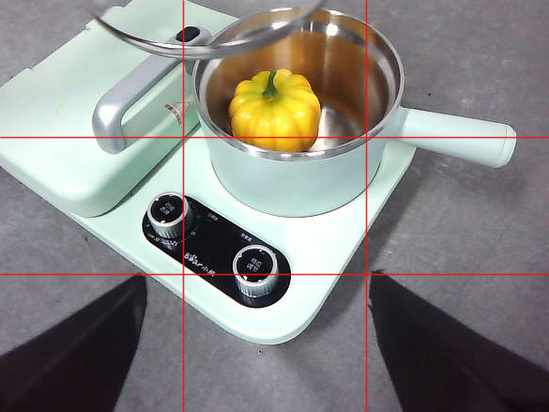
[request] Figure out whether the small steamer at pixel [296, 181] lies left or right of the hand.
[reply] right
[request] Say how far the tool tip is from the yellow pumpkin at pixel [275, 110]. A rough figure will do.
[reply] 24 cm
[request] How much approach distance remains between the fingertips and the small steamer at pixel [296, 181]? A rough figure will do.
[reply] 18 cm
